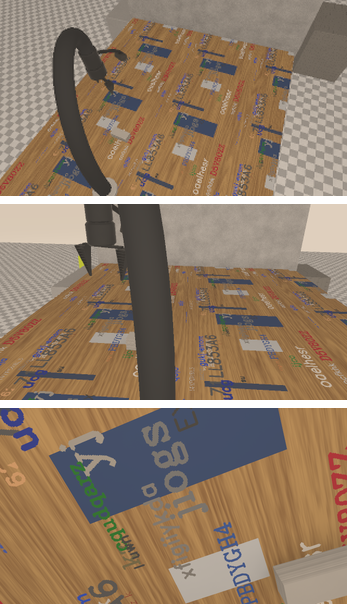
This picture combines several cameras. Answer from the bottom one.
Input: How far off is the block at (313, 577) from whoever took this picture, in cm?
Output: Close to 25.6 centimetres.
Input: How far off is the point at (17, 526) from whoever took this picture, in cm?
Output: Close to 25.4 centimetres.
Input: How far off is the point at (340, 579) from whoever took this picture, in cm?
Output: Close to 25.9 centimetres.
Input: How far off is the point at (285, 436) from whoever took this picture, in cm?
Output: Close to 22.9 centimetres.
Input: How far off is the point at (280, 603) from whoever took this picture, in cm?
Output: Close to 30.7 centimetres.
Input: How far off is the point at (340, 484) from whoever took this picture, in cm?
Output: Close to 24.9 centimetres.
